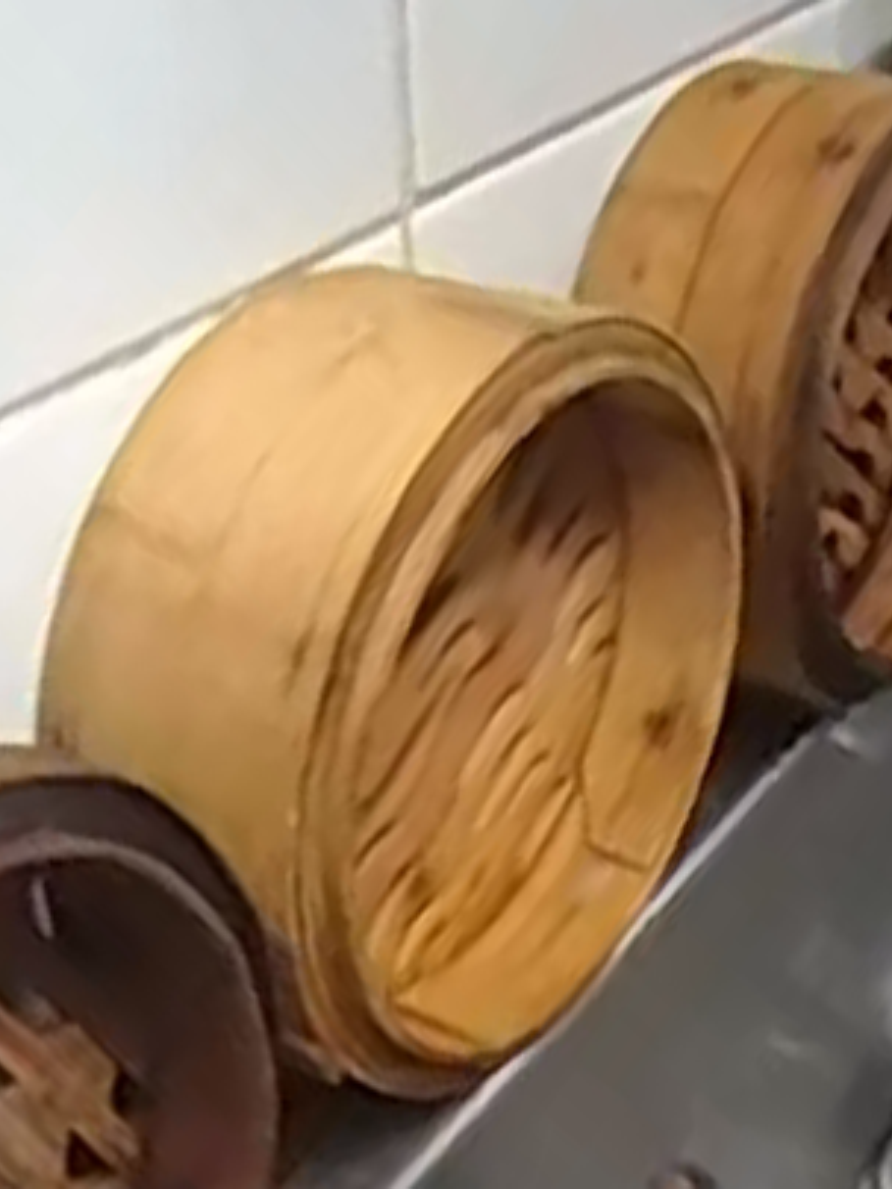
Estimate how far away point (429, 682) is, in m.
0.43
